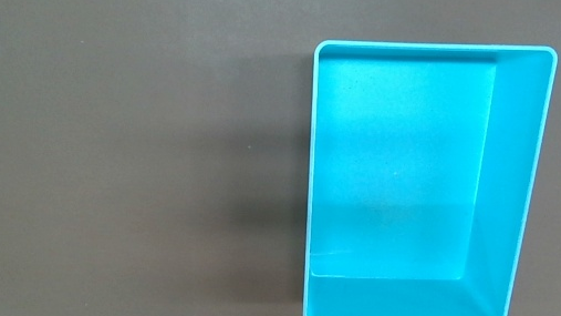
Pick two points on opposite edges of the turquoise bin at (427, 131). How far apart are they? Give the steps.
Physical size ~ 25.6 cm
Edges: (308, 180), (531, 189)
Size in the image = sqrt((531 - 308)**2 + (189 - 180)**2) = 223 px
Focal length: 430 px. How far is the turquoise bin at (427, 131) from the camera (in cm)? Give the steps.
Depth = focal length * physical size / size in the image = 430 * 25.6 / 223 = 49.4 cm
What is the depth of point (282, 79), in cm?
52.5
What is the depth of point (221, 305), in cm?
61.4
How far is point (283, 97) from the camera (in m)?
0.531
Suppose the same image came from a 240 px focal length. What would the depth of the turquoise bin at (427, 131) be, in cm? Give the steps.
Depth = focal length * physical size / size in the image = 240 * 25.6 / 223 = 27.6 cm
